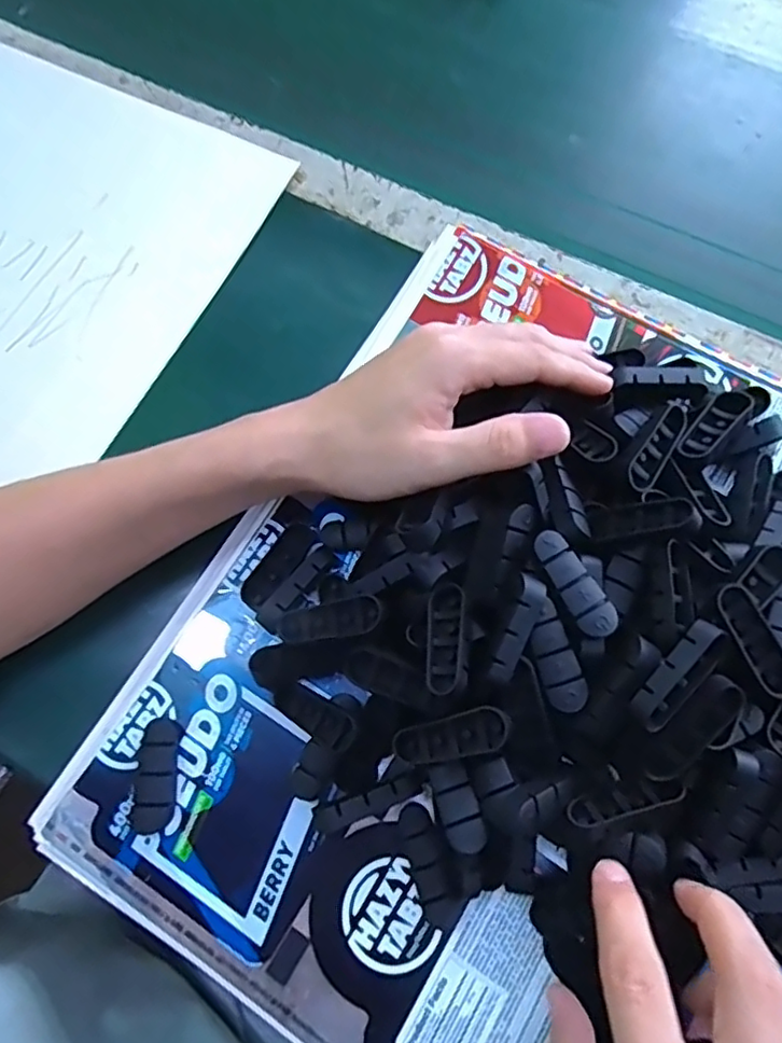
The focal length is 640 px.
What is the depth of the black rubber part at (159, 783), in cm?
29.1
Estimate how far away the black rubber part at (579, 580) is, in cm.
26.8
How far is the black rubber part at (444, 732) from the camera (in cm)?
26.2
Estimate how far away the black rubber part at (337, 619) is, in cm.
28.5
